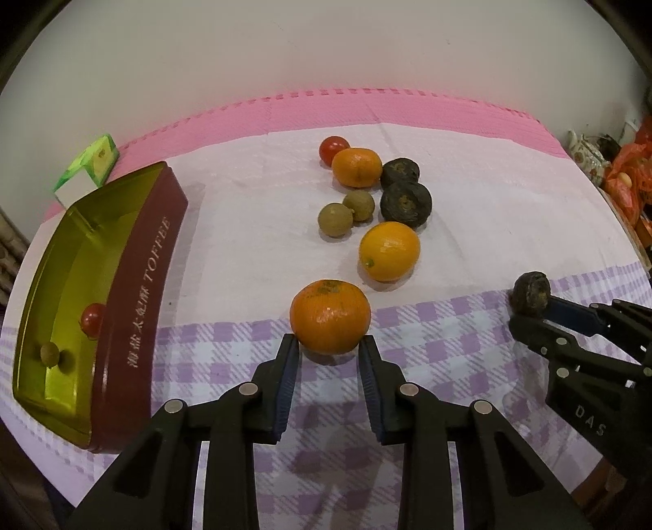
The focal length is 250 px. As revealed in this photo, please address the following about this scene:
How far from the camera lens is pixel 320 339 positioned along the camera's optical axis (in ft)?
0.362

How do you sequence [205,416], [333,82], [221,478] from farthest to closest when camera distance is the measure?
[333,82]
[205,416]
[221,478]

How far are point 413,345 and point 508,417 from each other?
0.082 metres

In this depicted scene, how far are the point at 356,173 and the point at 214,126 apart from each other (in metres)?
0.274

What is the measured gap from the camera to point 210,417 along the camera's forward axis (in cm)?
6.7

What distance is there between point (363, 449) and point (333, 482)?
2.5 centimetres

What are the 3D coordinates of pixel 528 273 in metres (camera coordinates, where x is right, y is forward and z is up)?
(0.137, 0.131, 0.002)

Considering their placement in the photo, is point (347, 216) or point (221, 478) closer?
point (221, 478)

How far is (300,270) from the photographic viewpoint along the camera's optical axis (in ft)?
0.548

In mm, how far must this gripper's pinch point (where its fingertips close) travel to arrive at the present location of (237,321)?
59

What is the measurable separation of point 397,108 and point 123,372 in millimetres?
435

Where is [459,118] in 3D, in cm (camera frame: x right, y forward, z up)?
(21.4, 30.5, 25.5)

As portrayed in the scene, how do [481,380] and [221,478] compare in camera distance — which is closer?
[221,478]

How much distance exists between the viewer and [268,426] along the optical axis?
6.5cm

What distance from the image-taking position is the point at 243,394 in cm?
7.4

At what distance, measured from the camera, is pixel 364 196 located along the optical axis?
0.570 ft

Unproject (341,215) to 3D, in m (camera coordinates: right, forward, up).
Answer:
(0.009, 0.166, 0.041)

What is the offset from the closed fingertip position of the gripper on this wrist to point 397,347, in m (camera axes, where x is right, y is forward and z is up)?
(0.040, 0.006, -0.007)

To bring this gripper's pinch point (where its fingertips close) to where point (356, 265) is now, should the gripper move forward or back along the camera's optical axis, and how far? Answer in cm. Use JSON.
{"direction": "forward", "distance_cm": 3.7}

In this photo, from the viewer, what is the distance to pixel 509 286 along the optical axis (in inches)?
6.00

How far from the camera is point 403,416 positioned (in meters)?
0.069

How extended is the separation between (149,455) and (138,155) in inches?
17.97

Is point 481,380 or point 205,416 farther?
point 481,380

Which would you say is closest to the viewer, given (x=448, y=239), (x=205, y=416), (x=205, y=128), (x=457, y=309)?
(x=205, y=416)

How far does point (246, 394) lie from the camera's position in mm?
75

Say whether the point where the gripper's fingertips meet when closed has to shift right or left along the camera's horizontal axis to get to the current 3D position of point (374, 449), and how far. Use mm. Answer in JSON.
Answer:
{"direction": "right", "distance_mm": 25}
